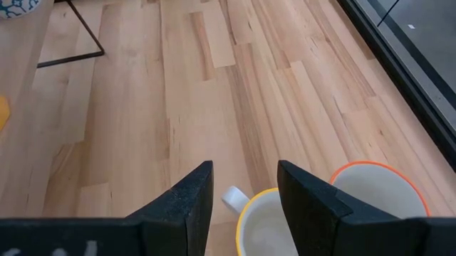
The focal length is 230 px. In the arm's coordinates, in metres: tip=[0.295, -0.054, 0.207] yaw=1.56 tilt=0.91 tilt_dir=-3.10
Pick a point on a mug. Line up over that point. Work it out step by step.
Mug: at (368, 180)
Where the gripper would land: (246, 216)
Gap right in the image: about 0.125 m
Gap up in the image: about 0.037 m
Image right, in the arm's axes = (cos(yaw), sin(yaw)) = (cos(1.56), sin(1.56)) = (0.011, 1.000)
Image up, in the arm's axes = (-sin(yaw), cos(yaw)) = (-1.000, 0.011)
Move = gap right * image right + gap up * image up = 0.125 * (0.011, 1.000) + 0.037 * (-1.000, 0.011) = (-0.036, 0.125) m
New position = tip + move = (0.295, -0.054) + (-0.036, 0.125) = (0.259, 0.071) m
Length of the move = sqrt((-0.036)^2 + 0.125^2) = 0.130 m
Lined up before moving (within 0.02 m)? 0.130 >= 0.02, so no
